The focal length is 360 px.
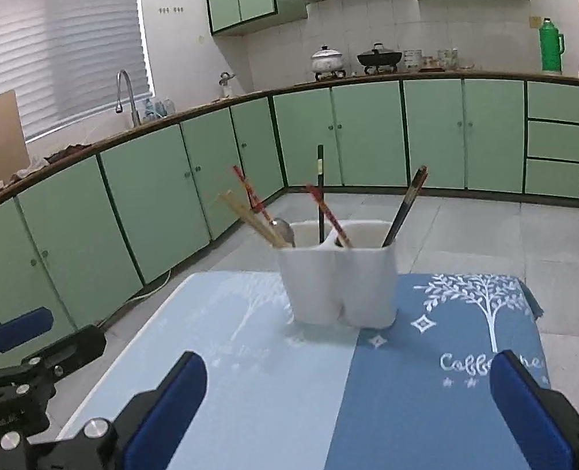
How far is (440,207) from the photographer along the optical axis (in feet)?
6.331

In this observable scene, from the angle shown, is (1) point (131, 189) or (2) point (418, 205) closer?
(1) point (131, 189)

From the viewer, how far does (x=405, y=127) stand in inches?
78.36

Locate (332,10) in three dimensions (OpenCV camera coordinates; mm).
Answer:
(257, -1771, 2357)

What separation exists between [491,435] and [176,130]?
5.930ft

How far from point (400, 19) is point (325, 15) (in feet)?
1.974

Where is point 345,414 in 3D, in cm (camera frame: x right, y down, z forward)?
(5.2, 18.4, 32.5)

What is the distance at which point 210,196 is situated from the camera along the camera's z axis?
6.463ft

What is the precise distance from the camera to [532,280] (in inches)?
45.41

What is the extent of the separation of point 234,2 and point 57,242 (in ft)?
6.900

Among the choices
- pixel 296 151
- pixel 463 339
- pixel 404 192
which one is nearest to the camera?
pixel 463 339

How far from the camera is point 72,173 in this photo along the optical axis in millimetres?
1293

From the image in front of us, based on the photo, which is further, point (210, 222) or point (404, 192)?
point (404, 192)

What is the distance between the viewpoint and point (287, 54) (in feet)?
8.959

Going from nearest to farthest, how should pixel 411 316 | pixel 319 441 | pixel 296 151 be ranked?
pixel 319 441
pixel 411 316
pixel 296 151

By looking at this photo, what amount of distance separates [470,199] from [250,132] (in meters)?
1.463

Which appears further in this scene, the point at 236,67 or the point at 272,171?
the point at 236,67

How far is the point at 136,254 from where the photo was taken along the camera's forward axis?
5.293 feet

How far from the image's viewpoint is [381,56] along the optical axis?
205.0 centimetres

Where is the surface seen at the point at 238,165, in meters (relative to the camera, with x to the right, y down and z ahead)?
(-0.329, -0.435, 2.186)

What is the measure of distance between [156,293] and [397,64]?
204.0 cm

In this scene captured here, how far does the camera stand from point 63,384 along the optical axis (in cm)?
117.6

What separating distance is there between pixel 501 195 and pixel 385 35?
4.721 feet
